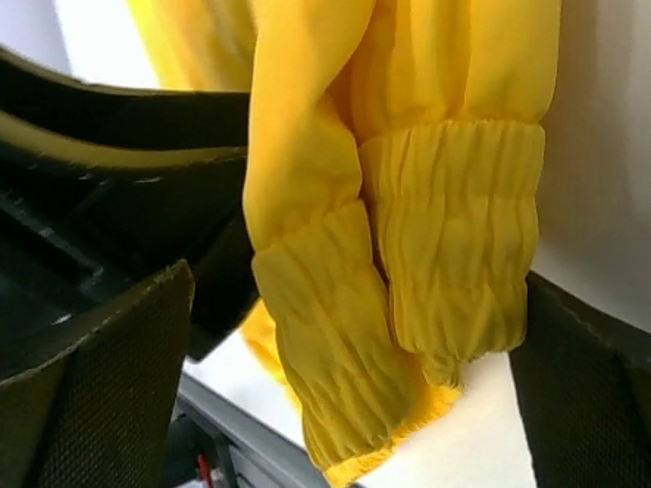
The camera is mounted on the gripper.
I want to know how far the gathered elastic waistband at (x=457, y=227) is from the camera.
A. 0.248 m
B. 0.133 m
B.
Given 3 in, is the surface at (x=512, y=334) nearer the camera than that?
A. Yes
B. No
B.
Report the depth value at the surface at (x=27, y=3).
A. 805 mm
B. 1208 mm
A.
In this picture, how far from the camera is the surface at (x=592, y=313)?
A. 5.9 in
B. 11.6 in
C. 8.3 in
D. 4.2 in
D.
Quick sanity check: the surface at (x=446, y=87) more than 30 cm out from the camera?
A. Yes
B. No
B.
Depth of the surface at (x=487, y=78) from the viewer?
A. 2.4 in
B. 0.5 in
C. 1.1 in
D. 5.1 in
D.
